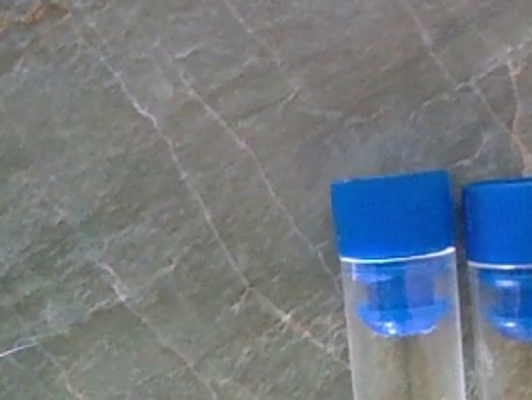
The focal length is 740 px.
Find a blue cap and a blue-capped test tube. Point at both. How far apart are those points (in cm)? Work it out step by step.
Blue cap: at (523, 220), depth ≈ 9.2 cm
Blue-capped test tube: at (396, 217), depth ≈ 9.4 cm
Gap across the image ≈ 1.6 cm
Depth gap = 9.4 - 9.2 = 0.2 cm
Distance = sqrt(gap across the image^2 + depth gap^2) = sqrt(1.6^2 + 0.2^2) = 1.6 cm
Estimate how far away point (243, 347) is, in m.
0.107
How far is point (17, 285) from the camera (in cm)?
10.8
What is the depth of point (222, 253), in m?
0.106
